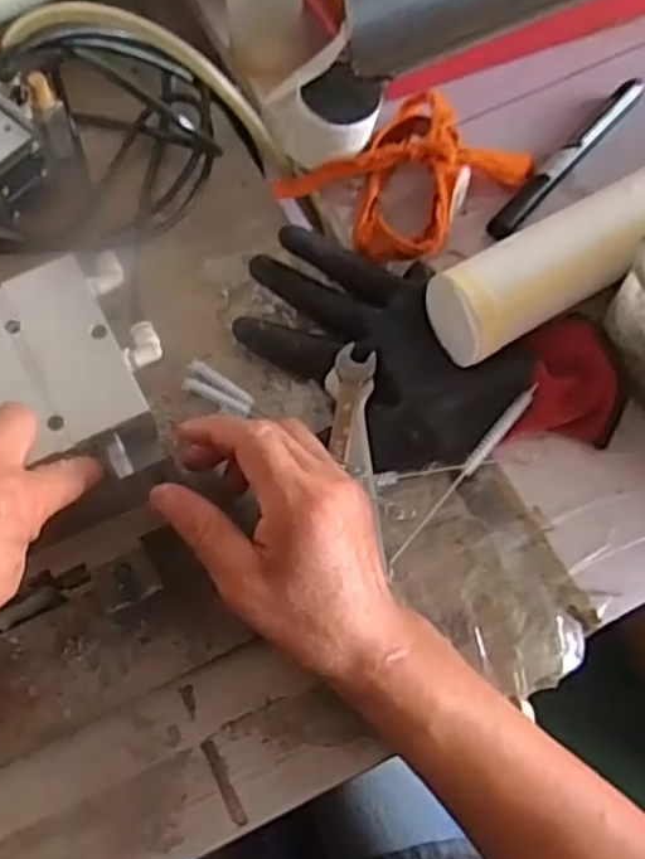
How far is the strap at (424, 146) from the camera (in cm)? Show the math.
Endpoints: (274, 190), (532, 160)
True span: about 15.6 cm
Span in pixels = sqrt((532 - 274)^2 + (190 - 160)^2) = 260 px
Focal length: about 790 px
Depth = focal length * true span / span in pixels = 790 * 15.6 / 260 = 47.4 cm
